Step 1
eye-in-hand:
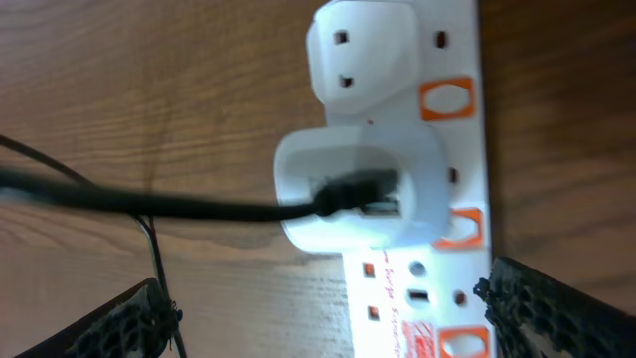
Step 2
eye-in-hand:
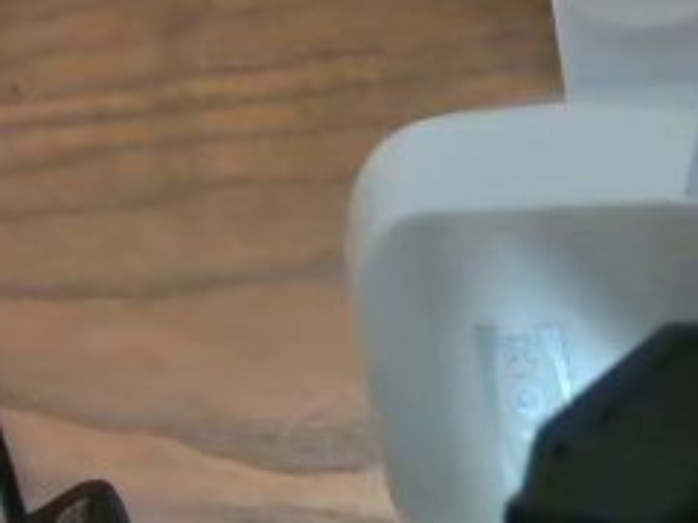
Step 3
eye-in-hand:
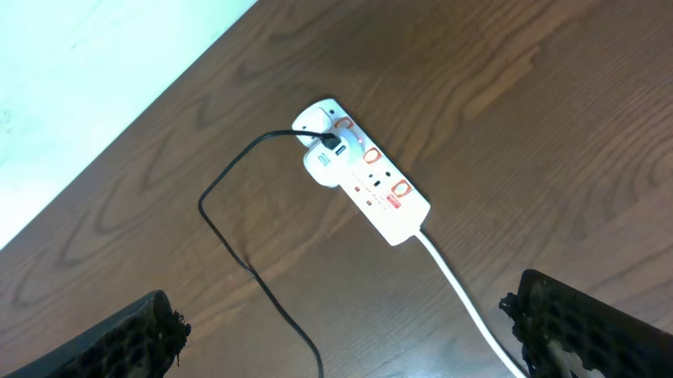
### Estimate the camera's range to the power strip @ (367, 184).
412 mm or so.

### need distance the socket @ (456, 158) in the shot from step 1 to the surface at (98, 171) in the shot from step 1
About 278 mm, straight-line.

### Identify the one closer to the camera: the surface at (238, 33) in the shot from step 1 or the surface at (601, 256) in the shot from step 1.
Pretty sure it's the surface at (601, 256) in the shot from step 1.

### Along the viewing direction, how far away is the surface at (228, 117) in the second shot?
About 175 mm from the camera.

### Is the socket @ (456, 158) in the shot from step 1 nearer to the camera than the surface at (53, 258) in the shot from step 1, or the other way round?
The socket @ (456, 158) in the shot from step 1 is closer to the camera.

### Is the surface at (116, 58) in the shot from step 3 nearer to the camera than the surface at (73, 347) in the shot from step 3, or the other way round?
The surface at (73, 347) in the shot from step 3, I think.

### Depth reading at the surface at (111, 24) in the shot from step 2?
Depth: 185 mm.

